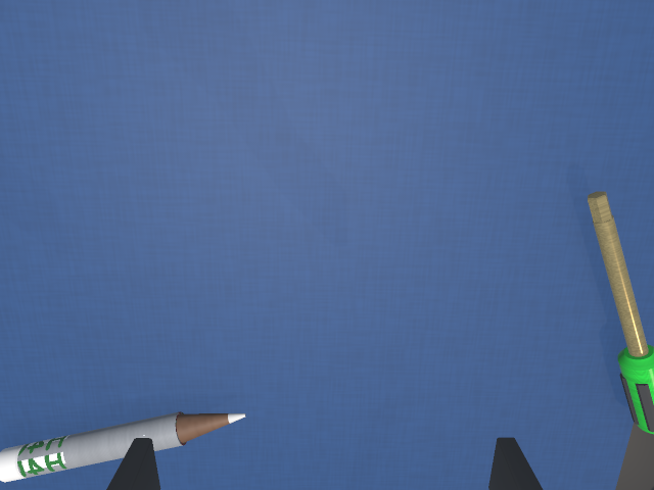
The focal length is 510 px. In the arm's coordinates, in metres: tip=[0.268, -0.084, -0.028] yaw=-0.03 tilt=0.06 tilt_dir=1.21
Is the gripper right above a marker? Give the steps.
Marker: at (106, 443)
Going straight down, the gripper lands at: (321, 342)
Offset right in the picture: about -0.090 m
Offset up in the picture: about -0.041 m
Picture right, in the arm's axes = (cos(yaw), sin(yaw)) = (cos(-0.03), sin(-0.03)) = (1.000, -0.030)
Picture up, in the arm's axes = (-sin(yaw), cos(yaw)) = (0.030, 1.000)
Move = offset right * picture right + offset up * picture up = -0.090 * (1.000, -0.030) + (-0.041) * (0.030, 1.000) = (-0.091, -0.038) m
Goal = tip + move = (0.268, -0.084) + (-0.091, -0.038) = (0.177, -0.122) m
Distance to move = sqrt((-0.091)^2 + (-0.038)^2) = 0.099 m
Lined up (within 0.02 m)? 0.099 >= 0.02, so no
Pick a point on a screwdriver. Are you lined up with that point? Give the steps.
Screwdriver: at (637, 350)
Going straight down, the gripper lands at: (321, 342)
Offset right in the picture: about 0.127 m
Offset up in the picture: about 0.002 m
Picture right, in the arm's axes = (cos(yaw), sin(yaw)) = (cos(-0.03), sin(-0.03)) = (1.000, -0.030)
Picture up, in the arm's axes = (-sin(yaw), cos(yaw)) = (0.030, 1.000)
Move = offset right * picture right + offset up * picture up = 0.127 * (1.000, -0.030) + 0.002 * (0.030, 1.000) = (0.127, -0.002) m
Goal = tip + move = (0.268, -0.084) + (0.127, -0.002) = (0.395, -0.086) m
Distance to move = sqrt(0.127^2 + (-0.002)^2) = 0.127 m
Lined up (within 0.02 m)? 0.127 >= 0.02, so no
